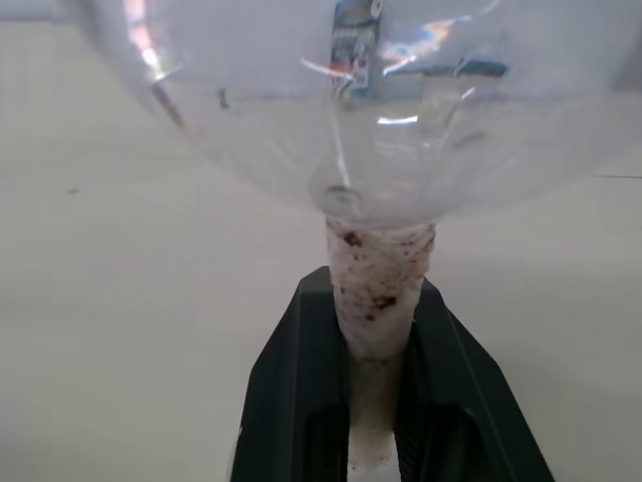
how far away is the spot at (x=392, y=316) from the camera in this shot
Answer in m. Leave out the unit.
0.062

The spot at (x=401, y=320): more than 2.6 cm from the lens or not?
Yes

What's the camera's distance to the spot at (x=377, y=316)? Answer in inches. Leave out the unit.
2.4

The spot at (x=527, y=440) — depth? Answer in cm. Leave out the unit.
5.8

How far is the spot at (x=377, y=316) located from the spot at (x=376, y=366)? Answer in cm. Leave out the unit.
1.1

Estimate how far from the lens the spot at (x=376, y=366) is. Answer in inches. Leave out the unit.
2.6

